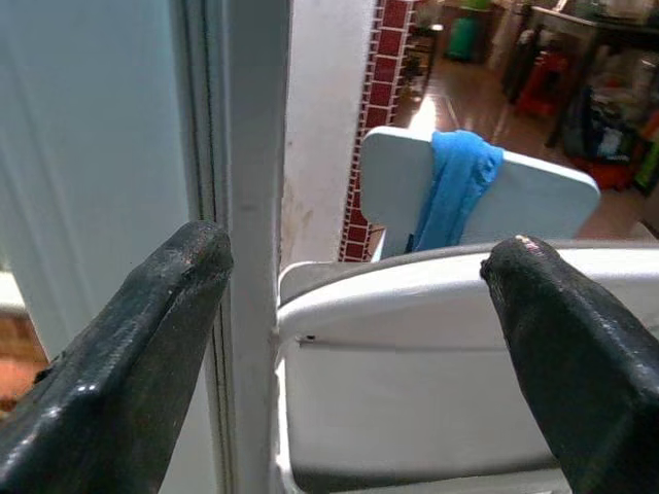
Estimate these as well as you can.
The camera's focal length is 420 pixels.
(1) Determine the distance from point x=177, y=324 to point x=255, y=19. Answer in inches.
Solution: I'd say 4.5 in.
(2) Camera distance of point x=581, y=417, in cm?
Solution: 6.8 cm.
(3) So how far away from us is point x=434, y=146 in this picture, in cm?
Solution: Maybe 66.6 cm.
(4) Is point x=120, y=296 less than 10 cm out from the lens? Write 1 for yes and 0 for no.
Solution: 1
